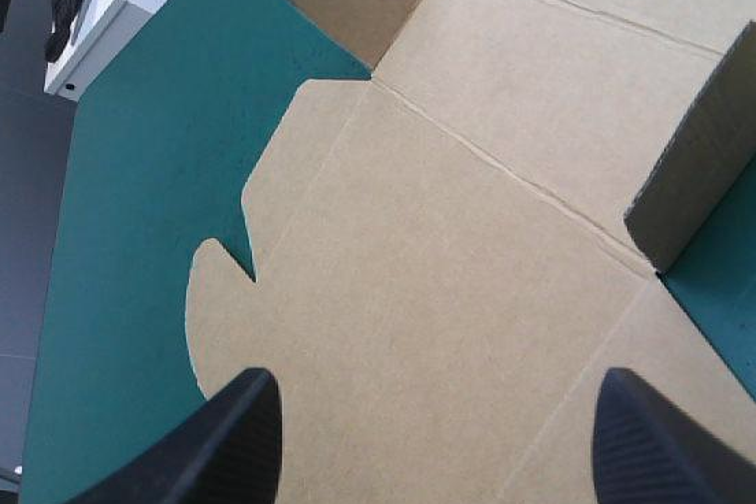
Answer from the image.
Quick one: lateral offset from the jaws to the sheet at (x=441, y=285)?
right 0.7 centimeters
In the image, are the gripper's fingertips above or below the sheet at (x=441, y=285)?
below
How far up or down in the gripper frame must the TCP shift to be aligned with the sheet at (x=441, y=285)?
down 9.4 centimeters
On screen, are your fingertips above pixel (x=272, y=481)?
yes
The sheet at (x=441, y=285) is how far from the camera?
39.8 centimeters
